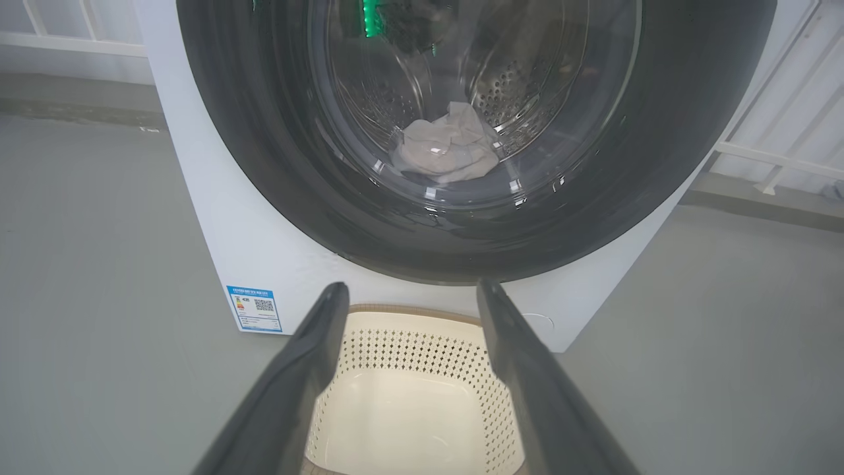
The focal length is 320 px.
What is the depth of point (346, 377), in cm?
48.2
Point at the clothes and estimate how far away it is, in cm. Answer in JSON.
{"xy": [448, 149], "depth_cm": 38.2}
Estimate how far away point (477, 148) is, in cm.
38.5
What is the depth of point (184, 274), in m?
0.58
